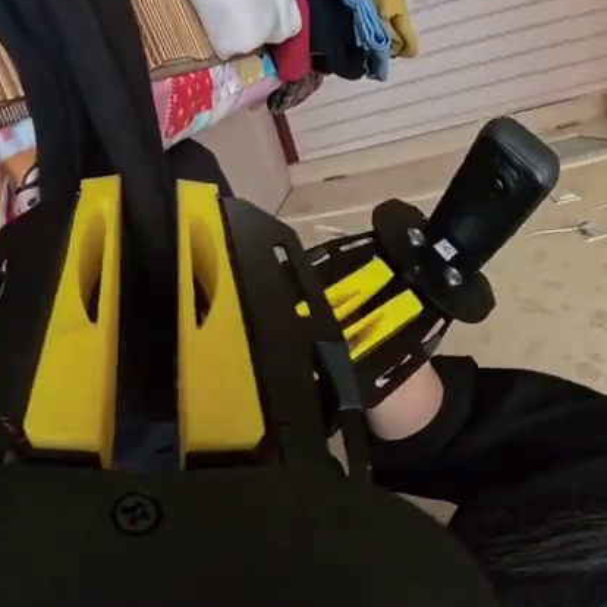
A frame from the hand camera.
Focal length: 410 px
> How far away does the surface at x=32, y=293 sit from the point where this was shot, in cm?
7.4
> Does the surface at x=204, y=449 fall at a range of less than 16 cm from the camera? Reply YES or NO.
YES
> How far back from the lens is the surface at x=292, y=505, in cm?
5.9
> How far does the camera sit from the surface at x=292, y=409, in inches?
3.0
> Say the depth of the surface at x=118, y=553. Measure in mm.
47
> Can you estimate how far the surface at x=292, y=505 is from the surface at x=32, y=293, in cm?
6.4
